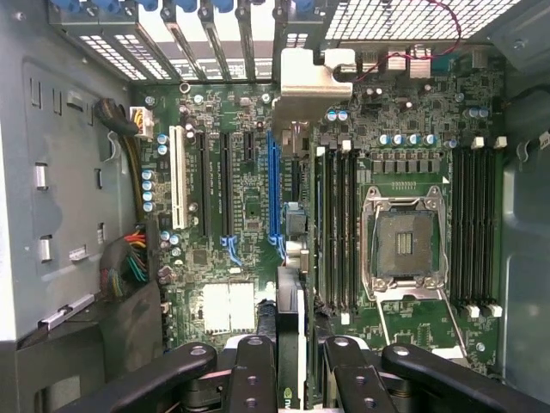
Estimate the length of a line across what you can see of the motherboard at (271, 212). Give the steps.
Actual size ≈ 31.3 cm
Edge pixels: (148, 211), (499, 216)
Size in pixels = √((499 − 148)² + (216 − 211)²) = 351 px
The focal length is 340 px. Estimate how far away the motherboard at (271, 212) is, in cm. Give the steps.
Distance from the camera = focal length × actual size ÷ size in pixels = 340 × 31.3 ÷ 351 = 30.3 cm
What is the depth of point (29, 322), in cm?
16.4
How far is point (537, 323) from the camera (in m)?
0.269
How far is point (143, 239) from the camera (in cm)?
27.2
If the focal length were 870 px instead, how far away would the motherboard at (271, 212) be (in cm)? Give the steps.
Distance from the camera = focal length × actual size ÷ size in pixels = 870 × 31.3 ÷ 351 = 77.6 cm
